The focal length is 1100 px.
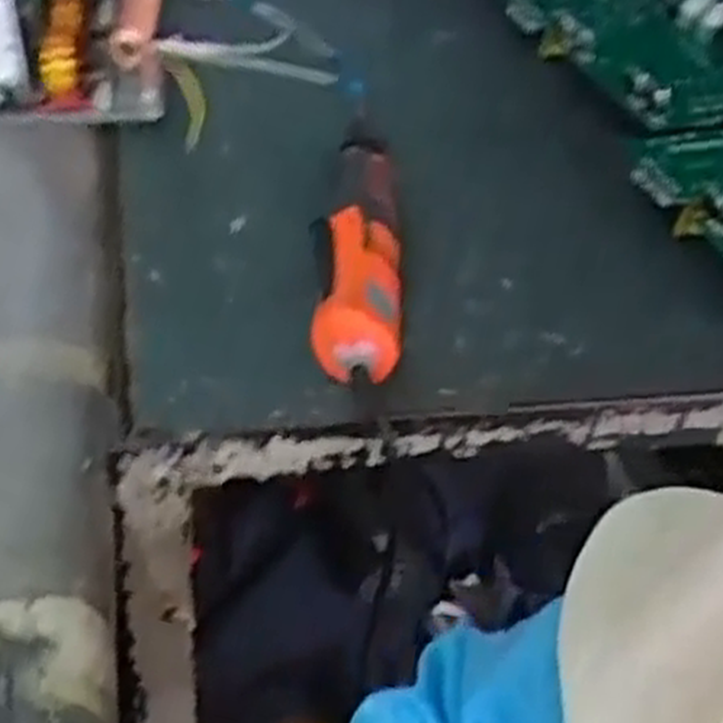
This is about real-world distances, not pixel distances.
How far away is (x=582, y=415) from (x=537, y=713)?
27.6cm

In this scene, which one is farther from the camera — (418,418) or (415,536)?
(415,536)

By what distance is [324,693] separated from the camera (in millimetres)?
853

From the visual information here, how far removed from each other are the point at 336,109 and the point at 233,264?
30.9 centimetres

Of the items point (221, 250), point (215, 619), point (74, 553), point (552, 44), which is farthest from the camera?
point (552, 44)

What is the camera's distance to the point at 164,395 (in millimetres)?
567

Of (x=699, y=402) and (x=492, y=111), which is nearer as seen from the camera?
(x=699, y=402)

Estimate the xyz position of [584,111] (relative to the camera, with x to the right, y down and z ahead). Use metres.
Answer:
(0.199, -0.223, 1.003)

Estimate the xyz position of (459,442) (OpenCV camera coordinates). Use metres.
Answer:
(0.052, 0.043, 0.590)

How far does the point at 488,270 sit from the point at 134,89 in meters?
0.315

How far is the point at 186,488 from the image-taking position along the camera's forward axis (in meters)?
0.571

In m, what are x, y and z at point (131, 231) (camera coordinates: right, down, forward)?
(-0.144, -0.081, 0.685)

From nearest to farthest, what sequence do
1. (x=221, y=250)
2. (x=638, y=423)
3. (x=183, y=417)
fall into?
(x=183, y=417) → (x=638, y=423) → (x=221, y=250)

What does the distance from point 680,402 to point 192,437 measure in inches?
10.50

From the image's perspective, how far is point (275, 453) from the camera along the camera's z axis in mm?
569

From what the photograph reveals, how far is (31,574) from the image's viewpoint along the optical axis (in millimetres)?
471

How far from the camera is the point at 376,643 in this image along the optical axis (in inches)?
34.30

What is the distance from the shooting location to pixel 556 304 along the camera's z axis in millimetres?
707

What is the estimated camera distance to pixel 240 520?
2.838 feet

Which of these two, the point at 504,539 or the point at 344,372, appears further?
the point at 504,539

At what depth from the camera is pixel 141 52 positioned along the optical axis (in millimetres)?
813

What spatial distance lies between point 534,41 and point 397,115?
0.204 m

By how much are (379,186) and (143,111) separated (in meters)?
0.207
